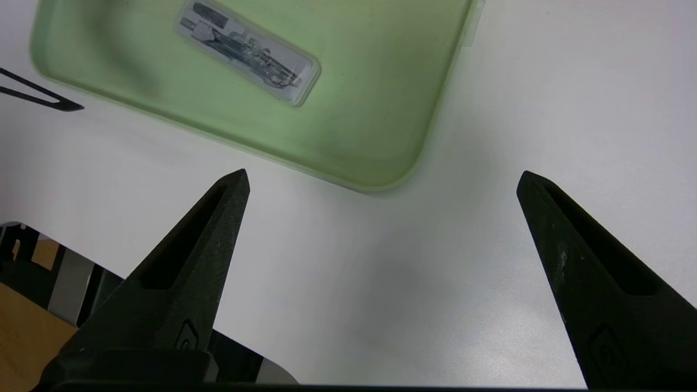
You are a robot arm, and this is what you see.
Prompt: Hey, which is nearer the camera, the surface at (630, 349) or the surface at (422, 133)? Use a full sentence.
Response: Between the surface at (422, 133) and the surface at (630, 349), the nearer to the camera turns out to be the surface at (630, 349).

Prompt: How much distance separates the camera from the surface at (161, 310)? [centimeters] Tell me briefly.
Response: The surface at (161, 310) sits 6.6 centimeters from the camera.

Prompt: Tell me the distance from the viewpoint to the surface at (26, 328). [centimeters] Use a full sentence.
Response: The distance between the lens and the surface at (26, 328) is 136.2 centimeters.

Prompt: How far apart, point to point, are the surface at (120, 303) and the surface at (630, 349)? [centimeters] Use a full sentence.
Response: The straight-line distance between the surface at (120, 303) and the surface at (630, 349) is 9.6 centimeters.

